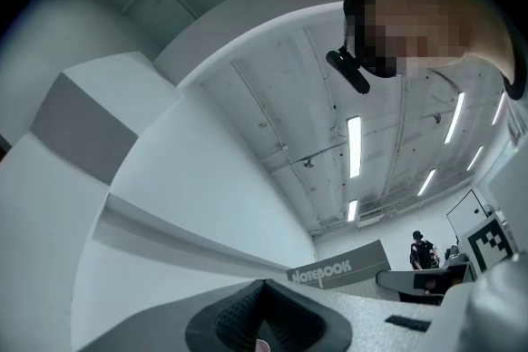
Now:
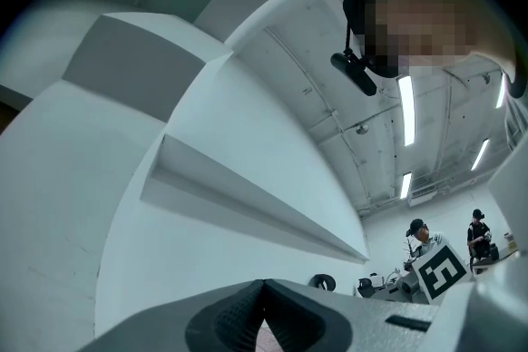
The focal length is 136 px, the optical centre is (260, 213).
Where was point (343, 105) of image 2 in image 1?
[295, 140]
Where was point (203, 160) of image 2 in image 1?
[139, 211]
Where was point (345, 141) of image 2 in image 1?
[294, 172]
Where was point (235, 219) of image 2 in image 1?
[169, 253]
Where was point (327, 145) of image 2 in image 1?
[278, 174]
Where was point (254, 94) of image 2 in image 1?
[205, 131]
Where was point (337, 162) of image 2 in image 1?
[288, 189]
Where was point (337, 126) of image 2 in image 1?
[288, 159]
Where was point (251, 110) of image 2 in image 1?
[196, 150]
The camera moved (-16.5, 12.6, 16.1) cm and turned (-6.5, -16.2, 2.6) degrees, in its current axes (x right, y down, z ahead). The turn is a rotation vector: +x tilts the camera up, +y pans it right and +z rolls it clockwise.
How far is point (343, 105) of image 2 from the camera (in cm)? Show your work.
Same point in image 1: (295, 140)
Lens distortion: too large to triangulate
Depth ≈ 155.6 cm
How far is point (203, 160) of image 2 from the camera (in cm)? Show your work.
Same point in image 1: (139, 211)
Lens distortion: too large to triangulate
Depth ≈ 41.4 cm
